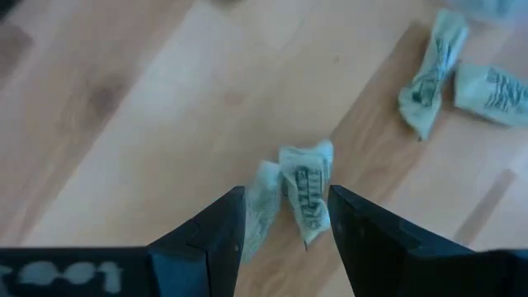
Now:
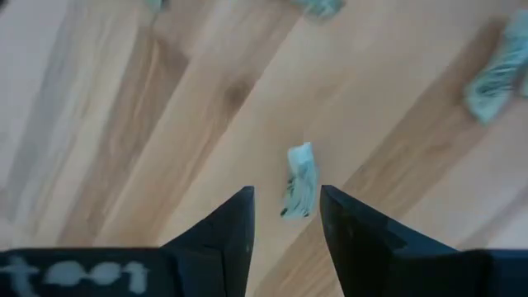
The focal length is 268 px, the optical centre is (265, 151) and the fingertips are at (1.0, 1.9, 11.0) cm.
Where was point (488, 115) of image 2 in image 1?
[425, 127]
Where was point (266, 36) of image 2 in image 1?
[149, 20]
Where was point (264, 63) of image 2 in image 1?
[149, 55]
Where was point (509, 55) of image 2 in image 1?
[439, 59]
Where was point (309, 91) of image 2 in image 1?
[212, 96]
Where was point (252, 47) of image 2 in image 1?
[130, 32]
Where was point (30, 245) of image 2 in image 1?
out of view
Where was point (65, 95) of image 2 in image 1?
out of view
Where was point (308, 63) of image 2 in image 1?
[210, 59]
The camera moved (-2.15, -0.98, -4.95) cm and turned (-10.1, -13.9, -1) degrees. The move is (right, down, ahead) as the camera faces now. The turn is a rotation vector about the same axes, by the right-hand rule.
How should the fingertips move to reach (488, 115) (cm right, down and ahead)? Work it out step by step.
Match in image 1: (425, 127)
Lens distortion: small
Corrected for the turn = (425, 127) rotated by (10.1, 13.9, 1) degrees = (540, 71)
Parallax in x = 540 - 488 = 52 px
Pixels from centre = 540 - 265 = 275 px
Depth = (focal length * move right - pixels from centre * move ahead) / parallax = (268 * (-2.15) - 275 * (-4.95)) / 52 = (-576.2 - (-1361.25)) / 52 = 785.05 / 52 = 15.1 cm
Right of the camera = (x - centre x) * depth / focal length = (488 - 265) * 15.1 / 268 = 12.6 cm
Down from the camera = (y - centre y) * depth / focal length = (115 - 151) * 15.1 / 268 = -2.0 cm
From the fingertips = (right, down, depth) - fingertips = (12.6, -2.0, 15.1) - (1.0, 1.9, 11.0) = (11.6, -3.9, 4.1) cm
Would the fingertips close on that exact spot? no
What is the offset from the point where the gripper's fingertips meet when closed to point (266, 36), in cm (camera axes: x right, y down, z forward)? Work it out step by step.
Match in image 1: (149, 20)
Lens distortion: small
Corrected for the turn = (149, 20) rotated by (10.1, 13.9, 1) degrees = (215, -34)
Parallax in y = -34 - 36 = -70 px
Pixels from centre = -34 - 151 = -185 px
Depth = (focal length * move down - pixels from centre * move ahead) / parallax = (268 * (-0.98) - (-185) * (-4.95)) / (-70) = (-262.64 - 915.75) / (-70) = -1178.39 / (-70) = 16.8 cm
Right of the camera = (x - centre x) * depth / focal length = (266 - 265) * 16.8 / 268 = 0.1 cm
Down from the camera = (y - centre y) * depth / focal length = (36 - 151) * 16.8 / 268 = -7.2 cm
From the fingertips = (right, down, depth) - fingertips = (0.1, -7.2, 16.8) - (1.0, 1.9, 11.0) = (-0.9, -9.1, 5.8) cm
Would the fingertips close on that exact spot? no
